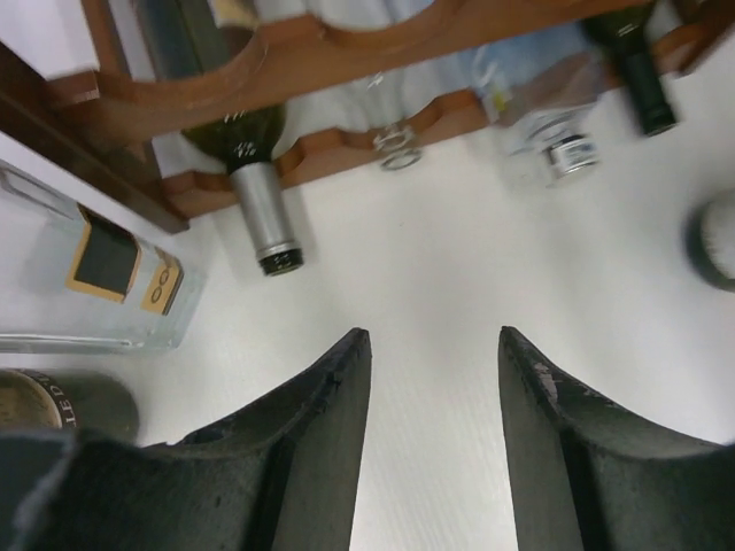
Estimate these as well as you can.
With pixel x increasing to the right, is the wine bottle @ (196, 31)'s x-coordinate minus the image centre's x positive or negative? negative
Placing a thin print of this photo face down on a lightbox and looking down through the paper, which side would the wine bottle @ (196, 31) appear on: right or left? right
